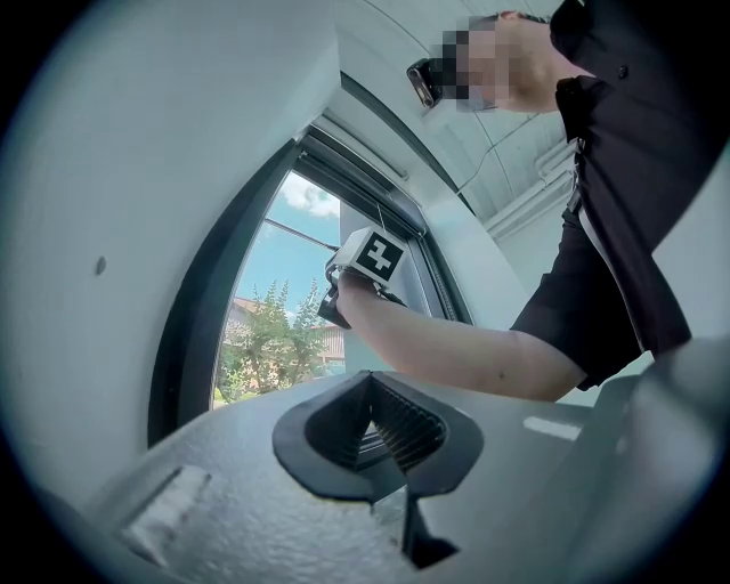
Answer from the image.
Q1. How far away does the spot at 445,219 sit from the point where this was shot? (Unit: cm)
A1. 83 cm

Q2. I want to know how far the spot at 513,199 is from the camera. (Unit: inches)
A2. 68 in

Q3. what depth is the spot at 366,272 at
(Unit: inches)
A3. 9 in

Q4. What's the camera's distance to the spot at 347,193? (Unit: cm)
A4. 61 cm

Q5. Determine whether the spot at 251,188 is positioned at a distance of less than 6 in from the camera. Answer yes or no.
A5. no

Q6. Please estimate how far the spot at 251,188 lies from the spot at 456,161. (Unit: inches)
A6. 75 in

